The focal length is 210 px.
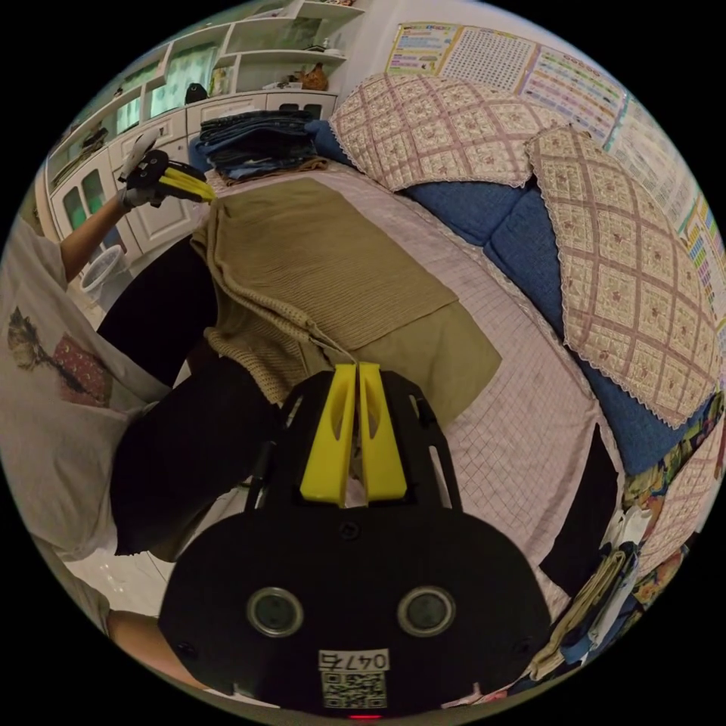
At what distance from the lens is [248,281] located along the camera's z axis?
0.387 m

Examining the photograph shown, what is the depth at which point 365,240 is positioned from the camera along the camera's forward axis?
543 millimetres

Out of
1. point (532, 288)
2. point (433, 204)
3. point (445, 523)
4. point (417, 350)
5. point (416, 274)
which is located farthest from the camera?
point (433, 204)

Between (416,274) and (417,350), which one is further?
(416,274)

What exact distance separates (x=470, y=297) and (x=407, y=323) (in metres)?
0.266

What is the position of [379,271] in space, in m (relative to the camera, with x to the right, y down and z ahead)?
(0.037, -0.236, 0.494)

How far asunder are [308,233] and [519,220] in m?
0.774

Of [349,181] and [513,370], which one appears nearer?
[513,370]

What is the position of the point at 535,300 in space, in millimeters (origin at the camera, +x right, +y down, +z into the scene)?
(650, -253, 626)

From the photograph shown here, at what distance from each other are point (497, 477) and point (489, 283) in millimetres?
606

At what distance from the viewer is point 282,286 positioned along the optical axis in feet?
1.354

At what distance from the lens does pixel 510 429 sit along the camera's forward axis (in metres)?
0.407

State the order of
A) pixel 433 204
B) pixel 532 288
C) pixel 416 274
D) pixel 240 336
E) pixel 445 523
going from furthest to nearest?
1. pixel 433 204
2. pixel 532 288
3. pixel 416 274
4. pixel 240 336
5. pixel 445 523

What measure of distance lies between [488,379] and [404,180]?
920 millimetres

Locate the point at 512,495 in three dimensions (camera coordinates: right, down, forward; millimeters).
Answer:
(321, 278, 343)

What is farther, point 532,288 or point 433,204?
point 433,204

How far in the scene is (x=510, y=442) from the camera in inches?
15.49

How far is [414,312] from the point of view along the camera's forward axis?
0.458m

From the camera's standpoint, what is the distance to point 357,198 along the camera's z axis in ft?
2.293

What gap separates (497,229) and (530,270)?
0.230 meters

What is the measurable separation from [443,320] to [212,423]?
50.8 centimetres

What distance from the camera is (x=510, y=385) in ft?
1.503

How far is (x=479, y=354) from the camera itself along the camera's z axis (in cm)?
44.7
